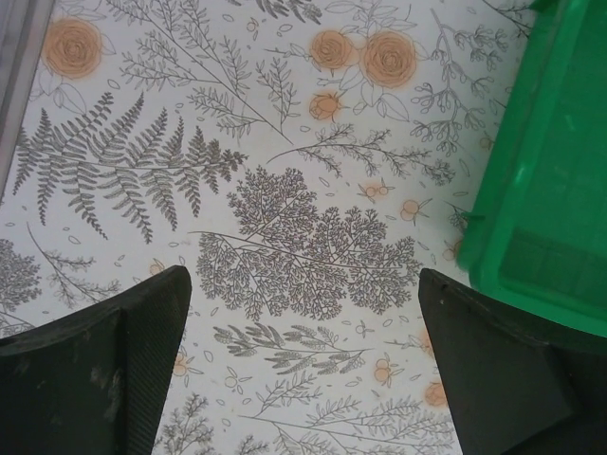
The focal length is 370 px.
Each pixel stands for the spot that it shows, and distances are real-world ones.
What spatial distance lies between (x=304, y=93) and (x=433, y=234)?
0.134 metres

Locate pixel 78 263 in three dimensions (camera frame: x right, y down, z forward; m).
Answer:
(-0.152, 0.025, 0.254)

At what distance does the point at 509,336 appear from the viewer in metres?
0.088

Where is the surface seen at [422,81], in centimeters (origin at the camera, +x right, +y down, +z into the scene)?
(8.6, -10.3, 25.9)

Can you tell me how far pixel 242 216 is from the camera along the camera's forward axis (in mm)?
257

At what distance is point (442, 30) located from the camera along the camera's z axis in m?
0.258

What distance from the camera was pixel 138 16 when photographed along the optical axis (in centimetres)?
25.0

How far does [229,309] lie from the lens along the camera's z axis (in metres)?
0.259

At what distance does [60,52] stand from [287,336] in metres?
0.248

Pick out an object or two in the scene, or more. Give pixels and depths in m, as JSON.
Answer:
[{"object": "green bin", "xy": [560, 190], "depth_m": 0.263}]

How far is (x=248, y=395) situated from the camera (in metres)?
0.262

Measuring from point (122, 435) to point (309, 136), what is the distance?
0.683ft

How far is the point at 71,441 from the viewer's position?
73mm

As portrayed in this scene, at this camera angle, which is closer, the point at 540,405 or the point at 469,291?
the point at 540,405

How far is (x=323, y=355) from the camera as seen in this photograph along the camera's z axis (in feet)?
0.862

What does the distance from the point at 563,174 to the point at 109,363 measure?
0.301 meters

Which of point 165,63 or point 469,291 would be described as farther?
point 165,63

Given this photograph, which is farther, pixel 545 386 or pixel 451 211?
pixel 451 211
